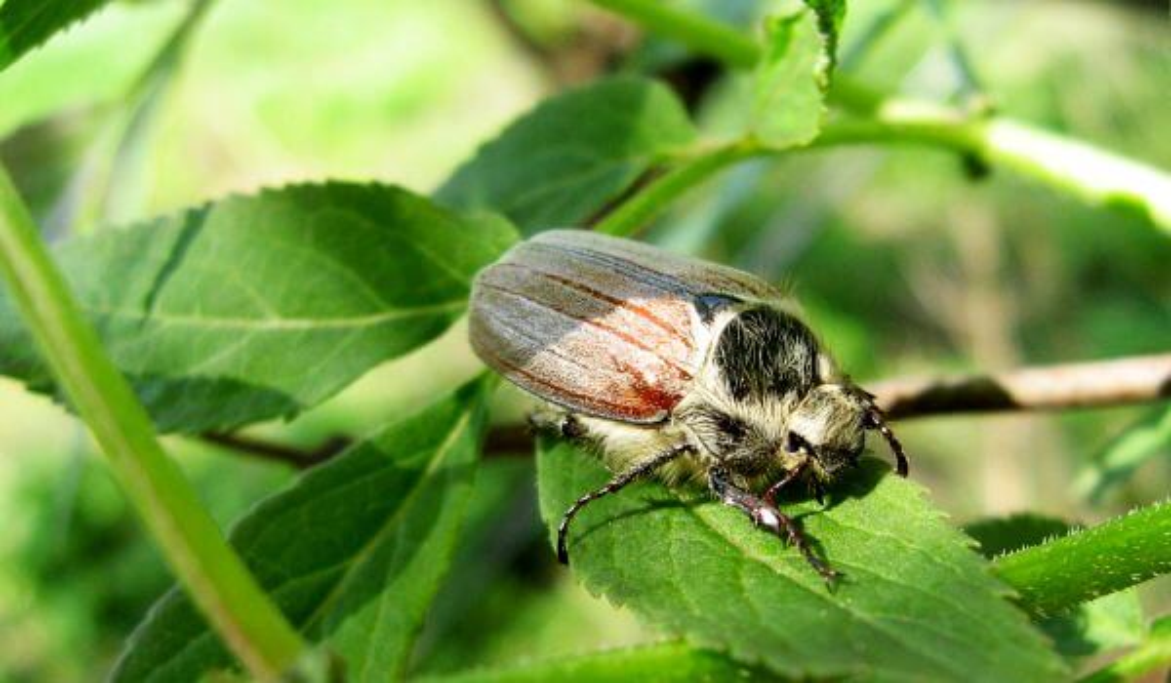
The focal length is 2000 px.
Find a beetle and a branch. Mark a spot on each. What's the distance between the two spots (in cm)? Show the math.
Beetle: at (672, 371), depth ≈ 11.4 cm
Branch: at (278, 447), depth ≈ 12.7 cm
Offset across the image ≈ 2.5 cm
Depth offset = 12.7 − 11.4 = 1.3 cm
Straight-line distance = √(offset across the image² + depth offset²) = √(2.5² + 1.3²) = 2.8 cm
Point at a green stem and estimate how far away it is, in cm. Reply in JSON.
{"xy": [672, 188], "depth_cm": 11.0}
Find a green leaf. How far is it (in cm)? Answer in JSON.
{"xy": [572, 155], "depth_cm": 11.7}
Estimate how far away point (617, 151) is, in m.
0.117
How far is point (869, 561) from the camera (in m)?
0.089
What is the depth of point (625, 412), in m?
0.113
